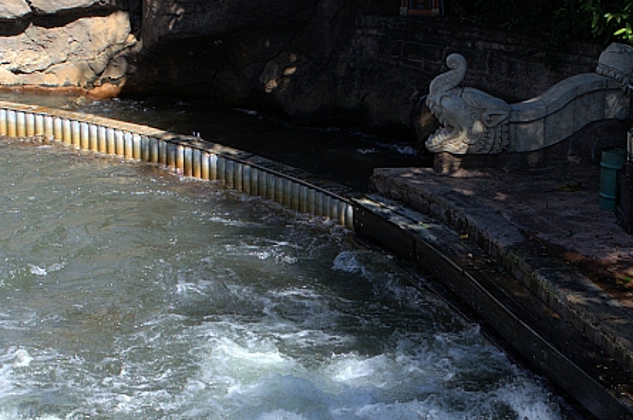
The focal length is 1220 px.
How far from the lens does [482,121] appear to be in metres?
12.8

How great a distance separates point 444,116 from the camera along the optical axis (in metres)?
13.0

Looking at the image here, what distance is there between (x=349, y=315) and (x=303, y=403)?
73.8 inches

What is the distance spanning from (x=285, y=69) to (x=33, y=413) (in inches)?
478

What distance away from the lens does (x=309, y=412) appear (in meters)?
8.12

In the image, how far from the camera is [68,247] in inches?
463

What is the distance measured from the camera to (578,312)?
863 cm

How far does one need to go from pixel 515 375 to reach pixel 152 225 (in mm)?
4975

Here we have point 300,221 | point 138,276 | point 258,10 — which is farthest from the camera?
point 258,10

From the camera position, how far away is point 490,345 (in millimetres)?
9405

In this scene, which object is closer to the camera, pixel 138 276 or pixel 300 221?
pixel 138 276

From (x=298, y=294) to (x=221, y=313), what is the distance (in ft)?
2.68

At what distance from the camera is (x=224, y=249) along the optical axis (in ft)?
38.5

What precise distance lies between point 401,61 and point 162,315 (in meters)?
8.54

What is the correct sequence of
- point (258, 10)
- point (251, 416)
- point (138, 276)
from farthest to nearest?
point (258, 10), point (138, 276), point (251, 416)

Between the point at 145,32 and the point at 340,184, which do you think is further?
the point at 145,32

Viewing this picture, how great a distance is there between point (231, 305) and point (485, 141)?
12.8 ft

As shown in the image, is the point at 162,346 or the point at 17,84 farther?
the point at 17,84

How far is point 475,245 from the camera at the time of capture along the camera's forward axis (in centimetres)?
1075

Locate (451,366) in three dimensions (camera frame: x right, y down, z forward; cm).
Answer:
(100, 116, 899)

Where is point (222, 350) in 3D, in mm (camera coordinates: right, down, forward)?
(-708, 1062, 9187)

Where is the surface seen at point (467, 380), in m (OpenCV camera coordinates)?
(1.08, 1.23, 8.71)

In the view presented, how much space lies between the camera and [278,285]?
10.7m
